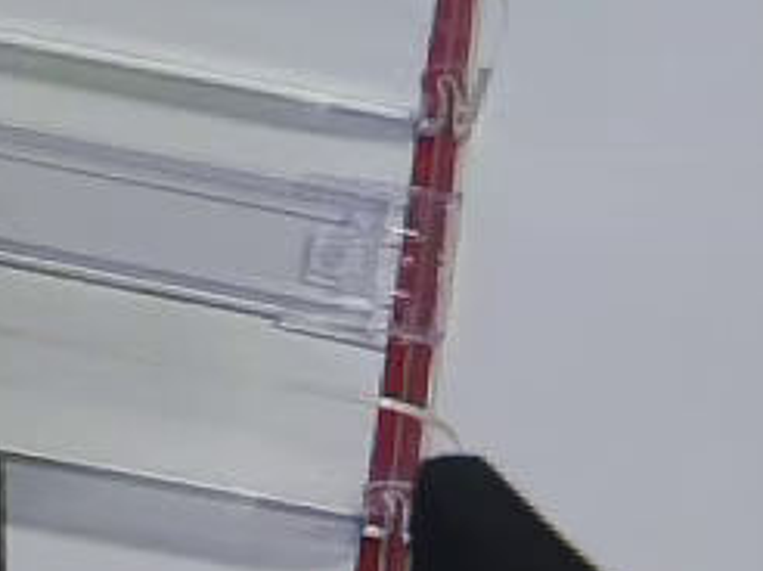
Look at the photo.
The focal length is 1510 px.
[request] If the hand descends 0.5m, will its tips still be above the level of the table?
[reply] no
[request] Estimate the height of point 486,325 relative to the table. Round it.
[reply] roughly 0.00m
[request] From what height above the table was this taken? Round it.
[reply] roughly 0.30m
